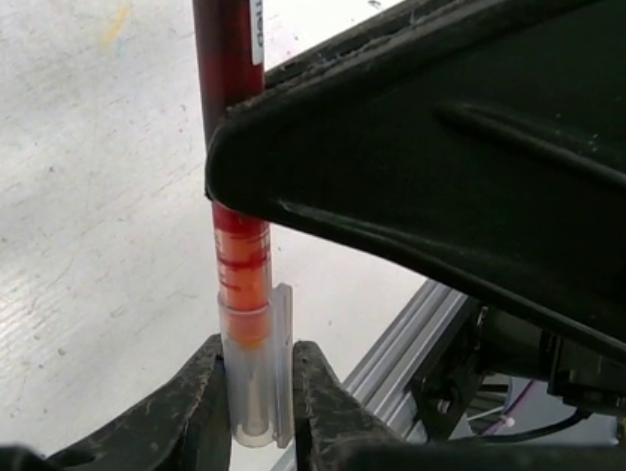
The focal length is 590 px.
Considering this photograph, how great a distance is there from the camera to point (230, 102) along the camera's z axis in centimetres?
9.1

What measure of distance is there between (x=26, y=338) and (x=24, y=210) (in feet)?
0.161

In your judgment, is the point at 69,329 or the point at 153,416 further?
the point at 69,329

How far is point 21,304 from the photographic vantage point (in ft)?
0.707

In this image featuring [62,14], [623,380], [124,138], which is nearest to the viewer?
[62,14]

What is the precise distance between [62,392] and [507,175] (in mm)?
204

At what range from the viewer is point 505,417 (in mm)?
529

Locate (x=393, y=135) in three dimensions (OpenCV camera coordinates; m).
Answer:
(0.011, -0.014, 0.084)

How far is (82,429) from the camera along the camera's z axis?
0.234 meters

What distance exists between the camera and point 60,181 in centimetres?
22.7

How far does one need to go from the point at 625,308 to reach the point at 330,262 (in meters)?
0.262

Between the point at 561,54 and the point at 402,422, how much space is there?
14.89 inches

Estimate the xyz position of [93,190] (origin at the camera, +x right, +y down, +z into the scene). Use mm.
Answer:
(-90, -18, 238)

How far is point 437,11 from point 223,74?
3.1 cm

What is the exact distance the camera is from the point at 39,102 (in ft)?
0.727

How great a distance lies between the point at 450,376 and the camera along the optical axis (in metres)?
0.457

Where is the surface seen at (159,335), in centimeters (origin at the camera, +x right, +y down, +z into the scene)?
(-7.0, 4.6, 26.2)

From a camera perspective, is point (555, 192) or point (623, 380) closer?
point (555, 192)

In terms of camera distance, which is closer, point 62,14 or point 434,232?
point 434,232

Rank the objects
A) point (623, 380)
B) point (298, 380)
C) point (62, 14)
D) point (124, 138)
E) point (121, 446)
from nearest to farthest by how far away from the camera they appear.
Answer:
point (121, 446) < point (298, 380) < point (62, 14) < point (124, 138) < point (623, 380)

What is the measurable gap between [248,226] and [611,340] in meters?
0.060

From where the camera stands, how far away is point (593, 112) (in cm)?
8.1

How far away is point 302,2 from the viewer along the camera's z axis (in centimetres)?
33.1
